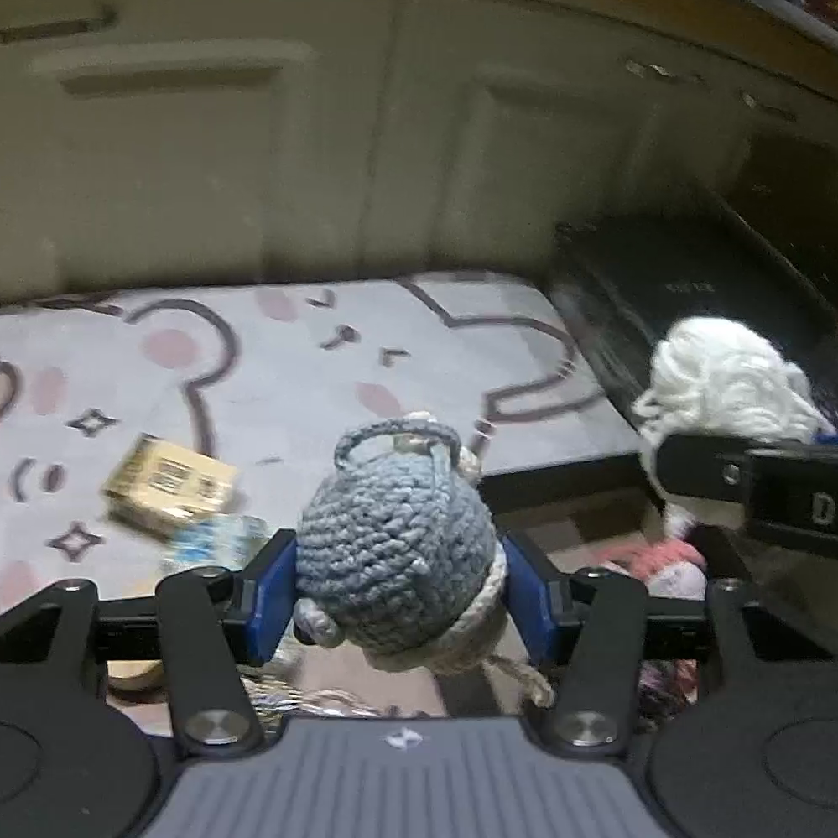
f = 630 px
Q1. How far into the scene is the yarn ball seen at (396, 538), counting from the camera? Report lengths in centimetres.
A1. Roughly 12.6 cm from the viewpoint.

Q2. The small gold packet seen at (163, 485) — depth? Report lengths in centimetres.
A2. Somewhere near 36.9 cm.

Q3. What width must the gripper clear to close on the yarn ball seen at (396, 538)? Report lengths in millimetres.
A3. It's about 45 mm across.

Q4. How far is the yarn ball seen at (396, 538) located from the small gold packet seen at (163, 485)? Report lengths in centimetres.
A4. That's roughly 28.4 cm.

